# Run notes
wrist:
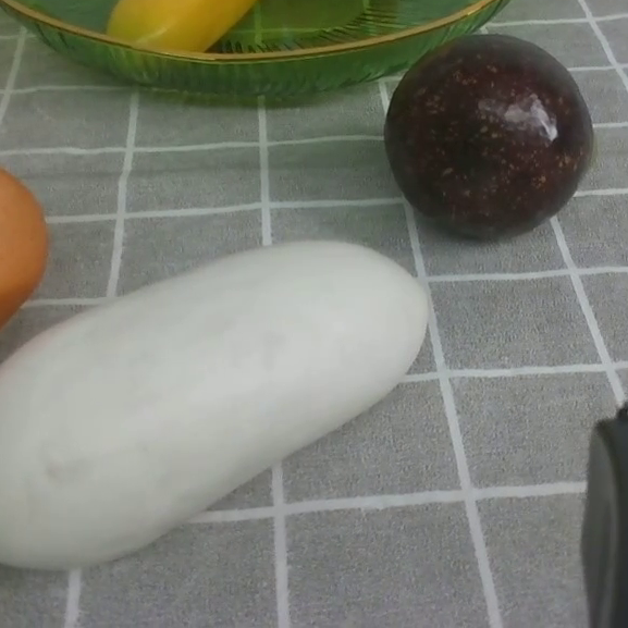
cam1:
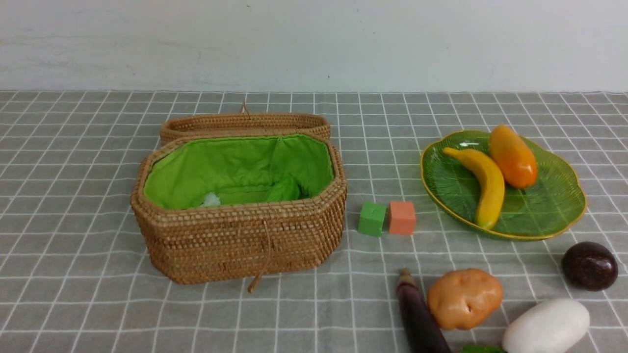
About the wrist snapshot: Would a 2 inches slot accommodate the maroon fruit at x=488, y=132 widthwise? no
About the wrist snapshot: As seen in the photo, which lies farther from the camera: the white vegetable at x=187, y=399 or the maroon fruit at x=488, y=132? That would be the maroon fruit.
